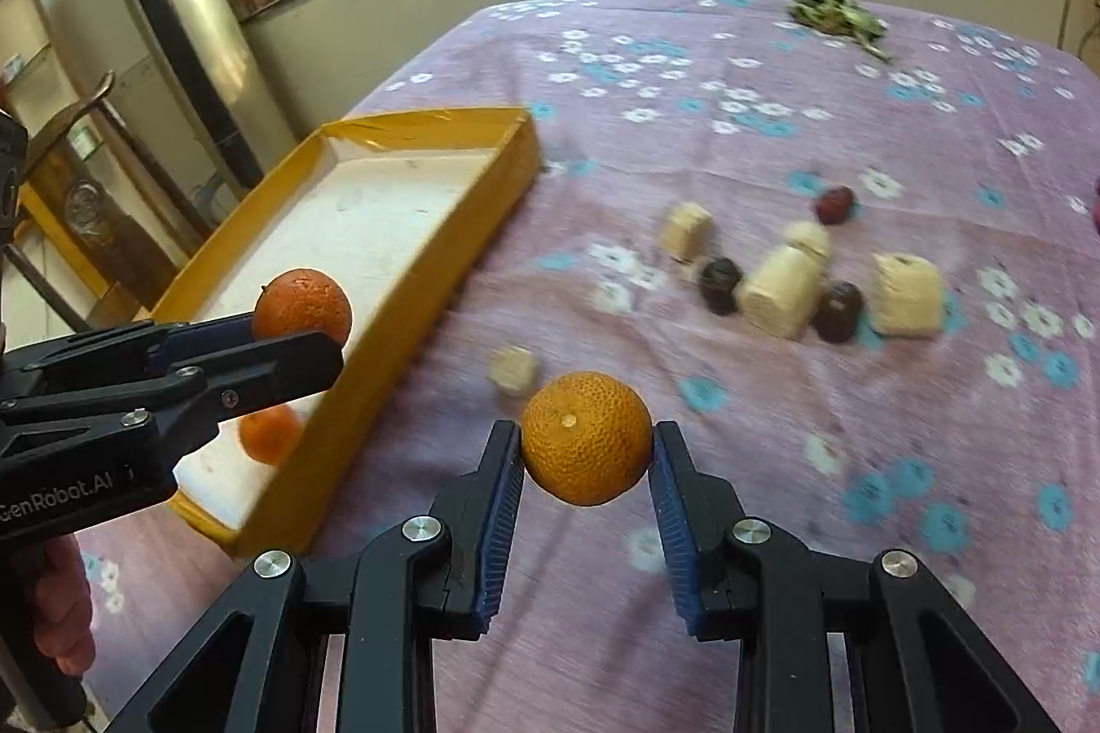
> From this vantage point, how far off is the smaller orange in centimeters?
10.4 cm
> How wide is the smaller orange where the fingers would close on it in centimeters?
2.9 cm
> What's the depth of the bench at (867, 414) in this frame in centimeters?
17.9 cm
